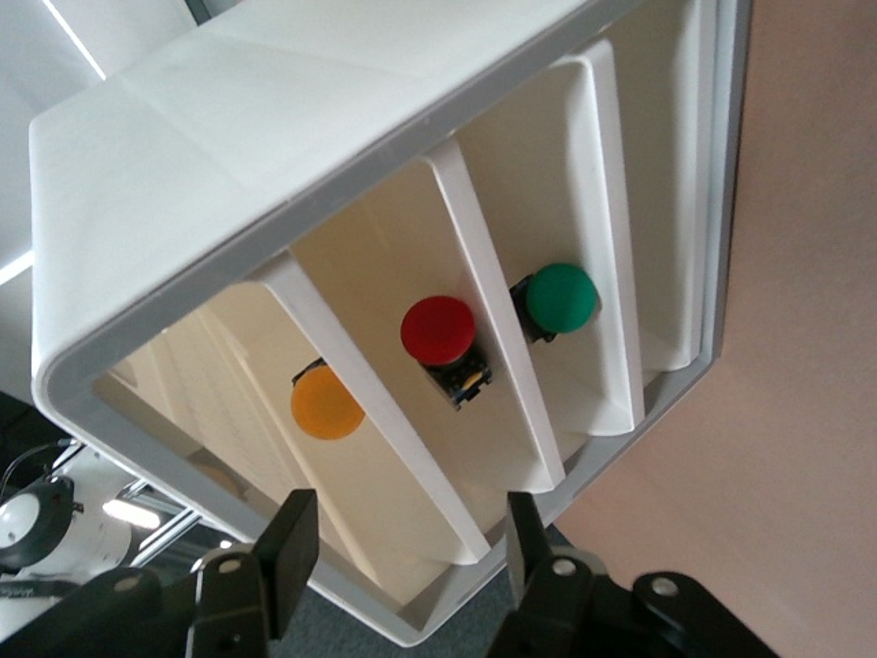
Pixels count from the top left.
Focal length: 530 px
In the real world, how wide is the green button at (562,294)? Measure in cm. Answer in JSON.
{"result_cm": 3.8}
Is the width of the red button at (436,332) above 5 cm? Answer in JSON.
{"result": false}
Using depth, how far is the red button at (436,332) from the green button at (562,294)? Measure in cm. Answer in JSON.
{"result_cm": 7.4}
